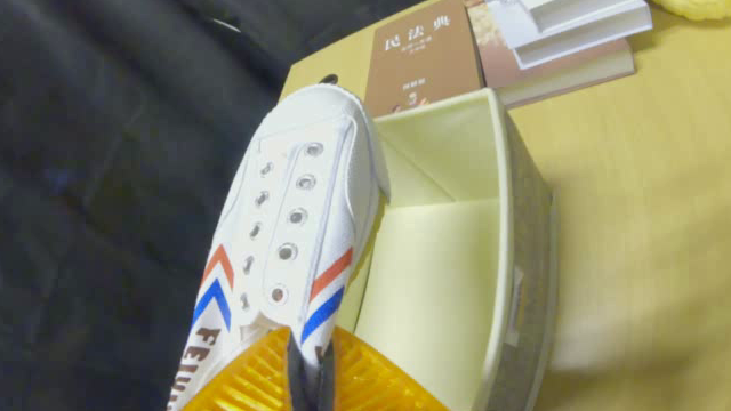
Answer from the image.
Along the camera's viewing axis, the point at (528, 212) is 0.206 metres out.
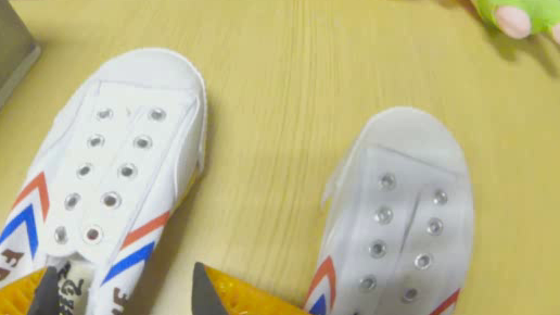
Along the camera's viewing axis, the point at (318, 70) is 0.270 metres out.
